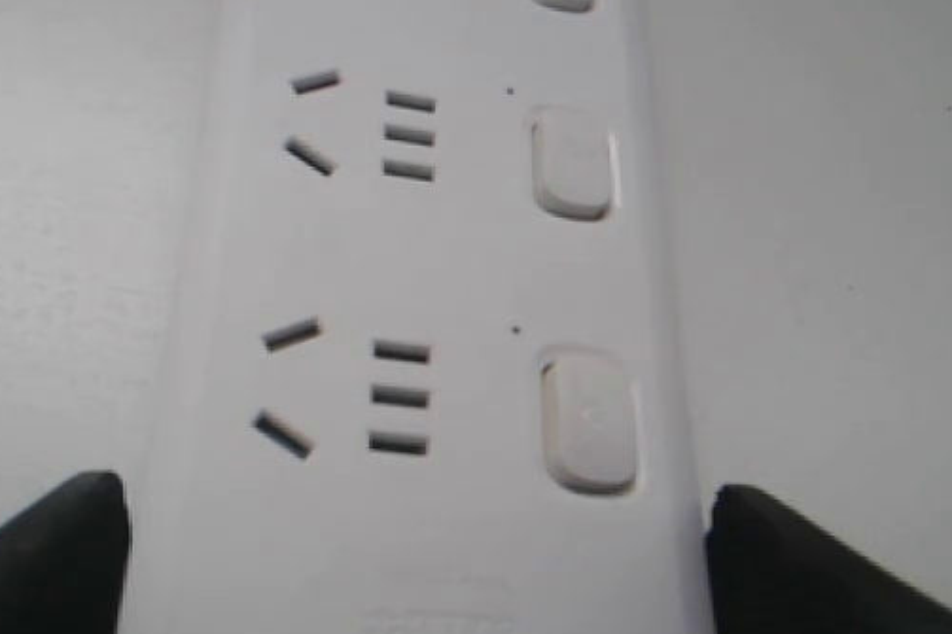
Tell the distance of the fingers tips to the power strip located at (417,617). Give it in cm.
Around 3.1 centimeters, I'd say.
